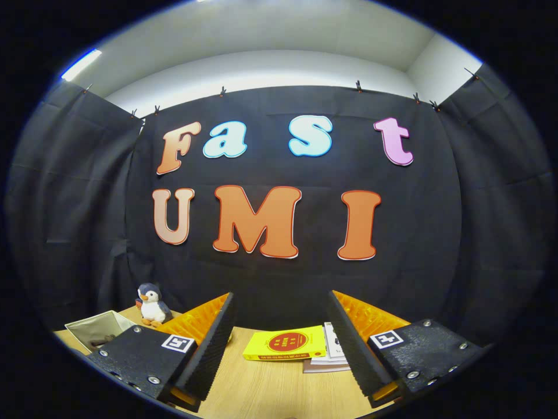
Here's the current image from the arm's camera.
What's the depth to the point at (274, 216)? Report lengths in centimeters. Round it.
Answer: Around 75 cm.
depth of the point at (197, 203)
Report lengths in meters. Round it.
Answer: It's roughly 0.85 m from the lens.
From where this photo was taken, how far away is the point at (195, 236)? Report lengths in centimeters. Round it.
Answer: Depth: 84 cm.
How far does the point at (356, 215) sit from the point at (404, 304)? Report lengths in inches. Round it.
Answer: roughly 21 in
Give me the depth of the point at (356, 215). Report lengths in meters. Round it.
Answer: 0.69 m.
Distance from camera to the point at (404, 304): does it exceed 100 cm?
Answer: no
